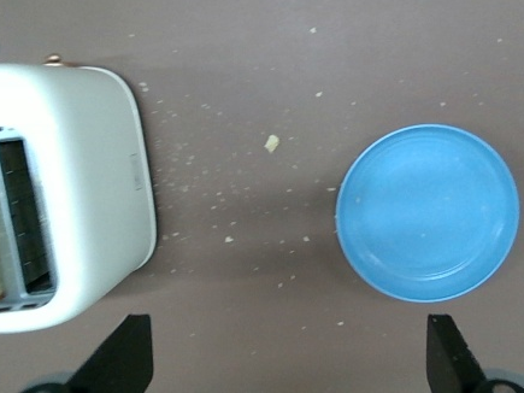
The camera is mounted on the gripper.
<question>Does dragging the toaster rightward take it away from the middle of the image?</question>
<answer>no</answer>
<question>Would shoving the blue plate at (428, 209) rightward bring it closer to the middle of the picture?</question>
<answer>no</answer>
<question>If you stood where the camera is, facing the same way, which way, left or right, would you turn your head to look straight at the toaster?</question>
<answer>left</answer>
